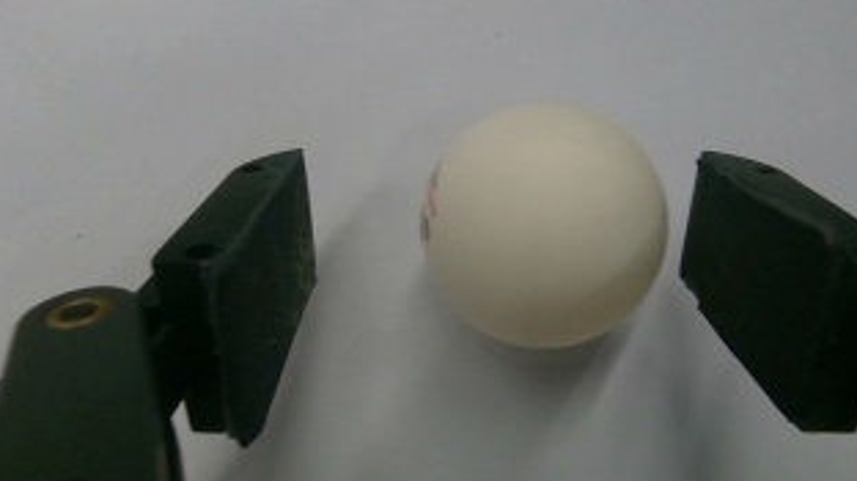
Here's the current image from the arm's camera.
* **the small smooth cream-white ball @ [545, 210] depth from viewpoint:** 8 centimeters
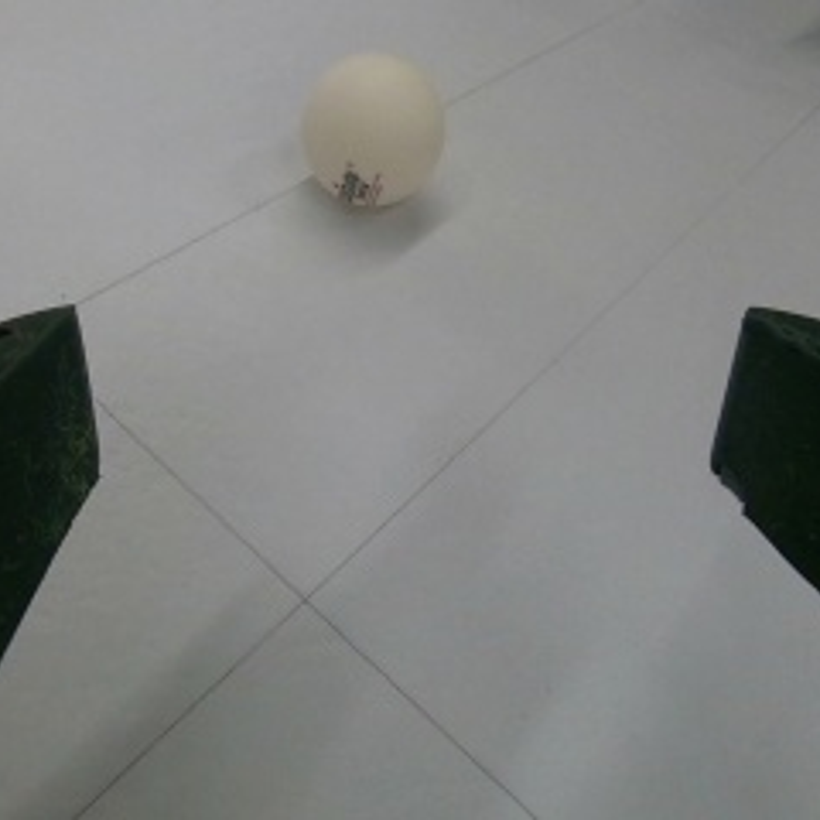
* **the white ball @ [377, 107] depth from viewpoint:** 19 centimeters
